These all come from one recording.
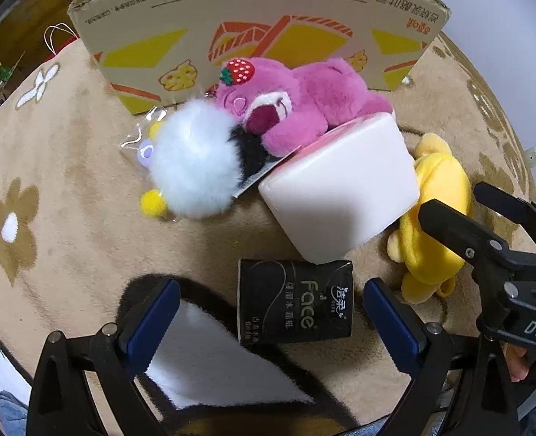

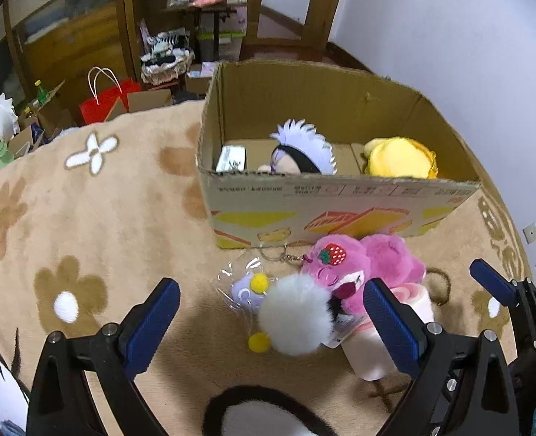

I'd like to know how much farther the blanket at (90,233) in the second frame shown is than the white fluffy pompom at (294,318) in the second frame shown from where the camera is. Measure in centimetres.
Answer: About 5.5 centimeters further away.
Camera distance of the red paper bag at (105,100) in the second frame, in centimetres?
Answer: About 53.9 centimeters.
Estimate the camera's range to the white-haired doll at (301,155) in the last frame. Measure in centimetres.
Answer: Roughly 19.3 centimeters.
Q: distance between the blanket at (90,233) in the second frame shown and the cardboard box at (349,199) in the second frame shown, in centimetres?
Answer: Estimated: 25.4 centimeters.
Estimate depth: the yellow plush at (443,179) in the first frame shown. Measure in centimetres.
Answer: Depth: 10.2 centimeters.
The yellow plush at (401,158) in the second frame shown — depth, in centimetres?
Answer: About 21.1 centimeters from the camera.
